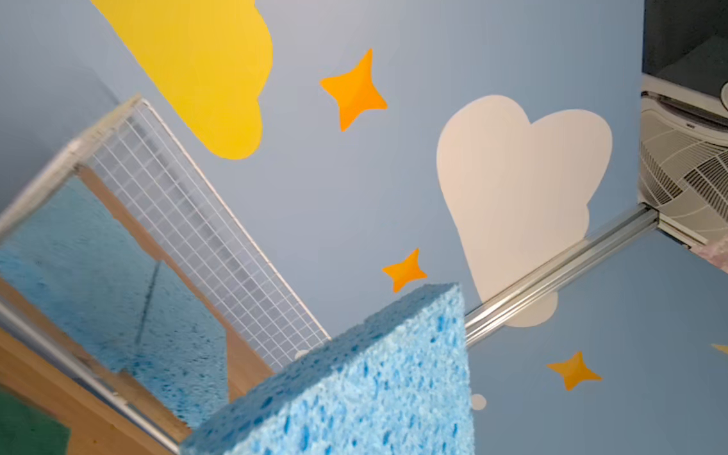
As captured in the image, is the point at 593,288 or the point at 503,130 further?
the point at 593,288

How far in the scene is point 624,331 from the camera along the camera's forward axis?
67.0 centimetres

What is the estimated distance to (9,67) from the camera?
1.052ft

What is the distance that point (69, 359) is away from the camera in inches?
6.96

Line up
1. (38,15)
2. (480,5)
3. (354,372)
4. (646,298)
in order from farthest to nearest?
(646,298) → (480,5) → (38,15) → (354,372)

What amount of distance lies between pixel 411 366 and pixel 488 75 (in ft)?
1.469

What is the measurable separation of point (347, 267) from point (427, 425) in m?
0.440

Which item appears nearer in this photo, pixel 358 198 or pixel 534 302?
pixel 358 198

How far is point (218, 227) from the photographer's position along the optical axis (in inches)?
18.51

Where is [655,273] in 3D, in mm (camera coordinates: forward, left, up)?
(708, -397, -71)

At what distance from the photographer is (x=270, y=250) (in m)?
0.509

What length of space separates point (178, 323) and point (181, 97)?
21.7cm

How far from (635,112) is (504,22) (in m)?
0.249

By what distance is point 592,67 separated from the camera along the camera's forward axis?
0.580 metres

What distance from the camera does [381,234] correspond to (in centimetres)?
56.5

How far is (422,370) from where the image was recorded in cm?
13.3

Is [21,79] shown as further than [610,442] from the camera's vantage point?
No

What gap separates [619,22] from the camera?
56.6 centimetres

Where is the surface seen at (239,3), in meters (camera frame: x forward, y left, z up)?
(0.381, 0.109, 0.173)

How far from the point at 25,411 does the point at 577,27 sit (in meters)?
0.631

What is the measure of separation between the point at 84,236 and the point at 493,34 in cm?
43.3

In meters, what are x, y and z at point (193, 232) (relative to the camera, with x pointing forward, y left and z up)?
(0.463, 0.193, -0.005)

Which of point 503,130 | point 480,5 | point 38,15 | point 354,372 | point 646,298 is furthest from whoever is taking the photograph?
point 646,298
